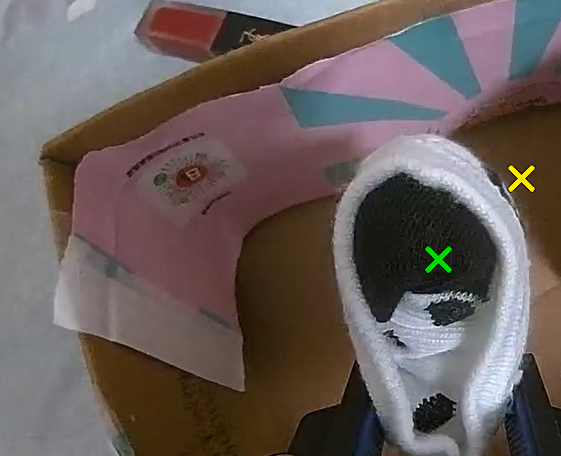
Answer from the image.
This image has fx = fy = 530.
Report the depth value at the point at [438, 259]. Depth: 9.6cm.
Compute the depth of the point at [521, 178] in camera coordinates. It's about 21.6cm away.
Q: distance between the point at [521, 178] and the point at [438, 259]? 14.4cm
